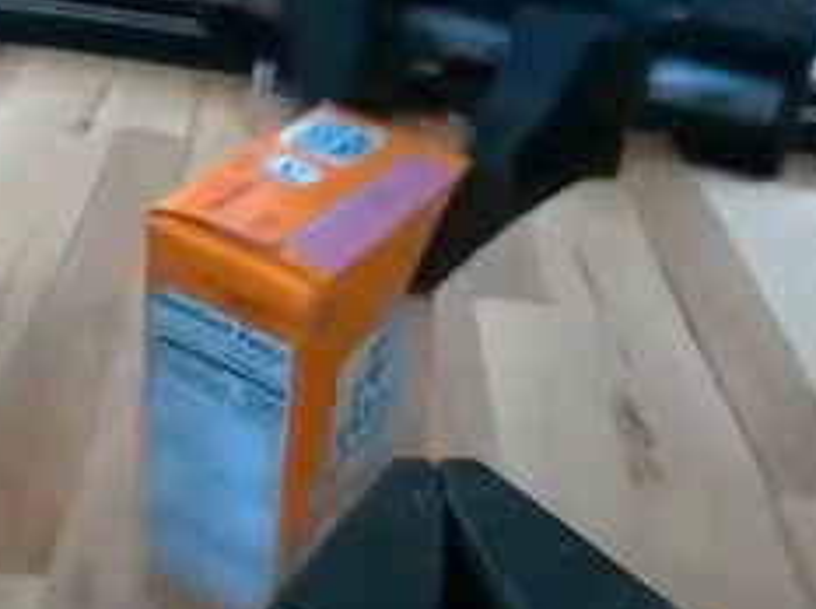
Q1. What distance separates the box from the camera (mm)?
A1. 240 mm.

Q2. How long does the box measure from end to end (mm)?
A2. 129 mm.

